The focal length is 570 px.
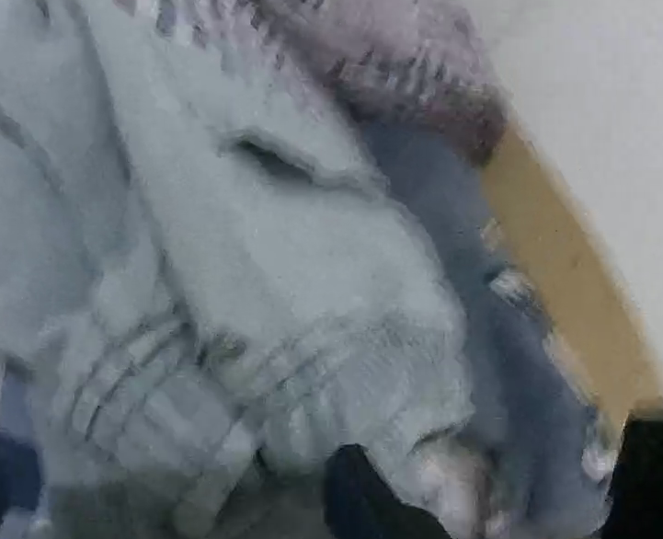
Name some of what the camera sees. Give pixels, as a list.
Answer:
- grey sweatpants (218, 258)

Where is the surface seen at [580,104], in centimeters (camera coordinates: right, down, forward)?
(73.8, -46.2, 149.1)

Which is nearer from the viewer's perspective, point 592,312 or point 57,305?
point 57,305

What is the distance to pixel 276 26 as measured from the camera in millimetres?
973

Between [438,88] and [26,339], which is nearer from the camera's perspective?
[26,339]

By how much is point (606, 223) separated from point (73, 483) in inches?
57.70

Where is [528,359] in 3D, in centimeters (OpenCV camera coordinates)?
(36.0, 14.9, 98.3)

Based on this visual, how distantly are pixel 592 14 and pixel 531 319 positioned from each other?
1127 millimetres

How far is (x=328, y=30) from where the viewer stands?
1017 millimetres

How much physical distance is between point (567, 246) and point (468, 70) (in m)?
0.494

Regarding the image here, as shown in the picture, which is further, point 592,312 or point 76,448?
point 592,312

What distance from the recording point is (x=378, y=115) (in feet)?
4.138

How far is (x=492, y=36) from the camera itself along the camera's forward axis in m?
1.687

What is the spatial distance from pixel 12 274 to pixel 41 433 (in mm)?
53

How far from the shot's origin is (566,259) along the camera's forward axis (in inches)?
54.29

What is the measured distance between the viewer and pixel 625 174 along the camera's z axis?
1372 mm

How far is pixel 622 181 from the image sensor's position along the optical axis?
53.91 inches

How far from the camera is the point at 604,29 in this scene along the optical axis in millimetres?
1598
